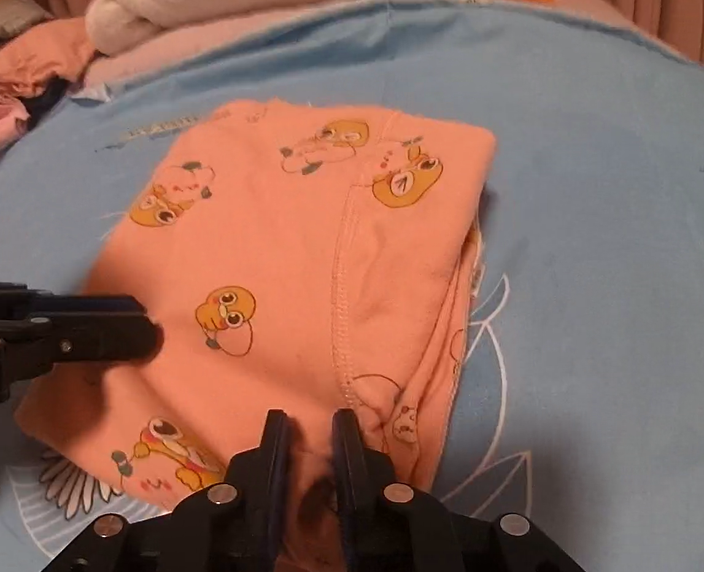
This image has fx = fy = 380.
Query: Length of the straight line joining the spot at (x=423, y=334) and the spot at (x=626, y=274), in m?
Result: The segment joining the spot at (x=423, y=334) and the spot at (x=626, y=274) has a length of 0.113 meters.
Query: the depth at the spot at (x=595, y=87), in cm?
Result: The distance between the lens and the spot at (x=595, y=87) is 24.4 centimeters.
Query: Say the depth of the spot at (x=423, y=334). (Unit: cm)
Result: The depth of the spot at (x=423, y=334) is 11.4 centimeters.
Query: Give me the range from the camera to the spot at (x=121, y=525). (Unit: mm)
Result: In camera coordinates, the spot at (x=121, y=525) has a depth of 53 millimeters.
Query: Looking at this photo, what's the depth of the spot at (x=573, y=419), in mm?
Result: Seen from the camera, the spot at (x=573, y=419) lies at a depth of 105 millimeters.
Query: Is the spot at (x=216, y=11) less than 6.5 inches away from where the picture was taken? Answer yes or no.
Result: No.
